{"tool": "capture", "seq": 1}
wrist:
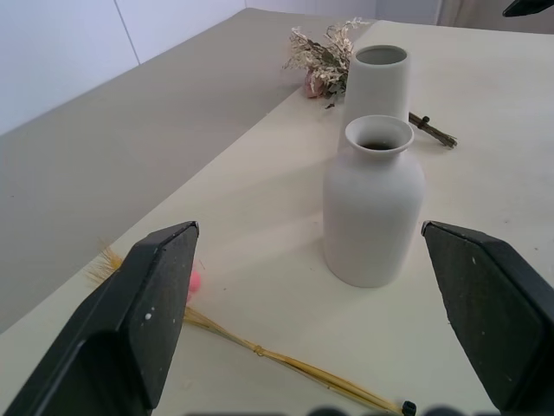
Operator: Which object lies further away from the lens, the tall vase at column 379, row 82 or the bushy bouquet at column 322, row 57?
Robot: The bushy bouquet
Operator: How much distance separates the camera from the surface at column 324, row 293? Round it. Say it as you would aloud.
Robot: Thirty-one centimetres
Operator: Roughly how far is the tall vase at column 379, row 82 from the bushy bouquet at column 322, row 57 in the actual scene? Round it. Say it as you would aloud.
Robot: Twenty-three centimetres
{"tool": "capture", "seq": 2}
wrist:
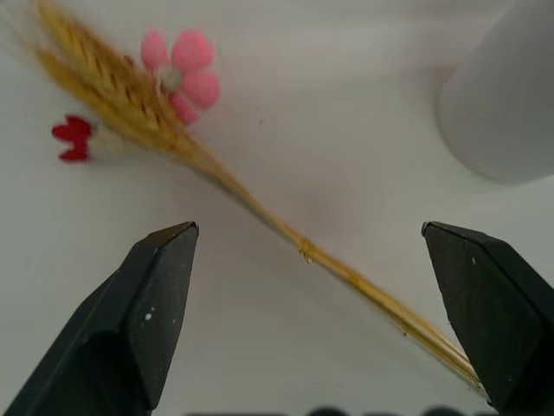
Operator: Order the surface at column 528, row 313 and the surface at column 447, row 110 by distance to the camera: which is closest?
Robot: The surface at column 528, row 313
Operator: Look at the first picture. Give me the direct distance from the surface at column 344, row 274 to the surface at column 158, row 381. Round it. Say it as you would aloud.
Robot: Twenty-five centimetres
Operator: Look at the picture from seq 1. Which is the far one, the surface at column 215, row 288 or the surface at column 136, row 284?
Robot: The surface at column 215, row 288
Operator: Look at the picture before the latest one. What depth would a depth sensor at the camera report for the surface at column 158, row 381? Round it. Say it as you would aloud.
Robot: Seven centimetres
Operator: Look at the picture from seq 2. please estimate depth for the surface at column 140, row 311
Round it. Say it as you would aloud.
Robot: Six centimetres
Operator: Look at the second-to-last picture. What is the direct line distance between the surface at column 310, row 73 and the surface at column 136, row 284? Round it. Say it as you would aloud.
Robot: Fifty-four centimetres
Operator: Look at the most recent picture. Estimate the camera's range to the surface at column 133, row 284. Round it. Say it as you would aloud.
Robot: Six centimetres
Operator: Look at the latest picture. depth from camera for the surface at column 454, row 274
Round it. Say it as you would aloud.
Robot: Nine centimetres
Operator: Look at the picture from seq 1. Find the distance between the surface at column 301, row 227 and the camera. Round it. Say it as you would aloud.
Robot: Thirty-seven centimetres
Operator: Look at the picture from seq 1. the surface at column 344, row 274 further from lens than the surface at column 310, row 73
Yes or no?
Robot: No
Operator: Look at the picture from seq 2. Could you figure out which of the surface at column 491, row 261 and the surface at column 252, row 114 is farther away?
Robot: The surface at column 252, row 114
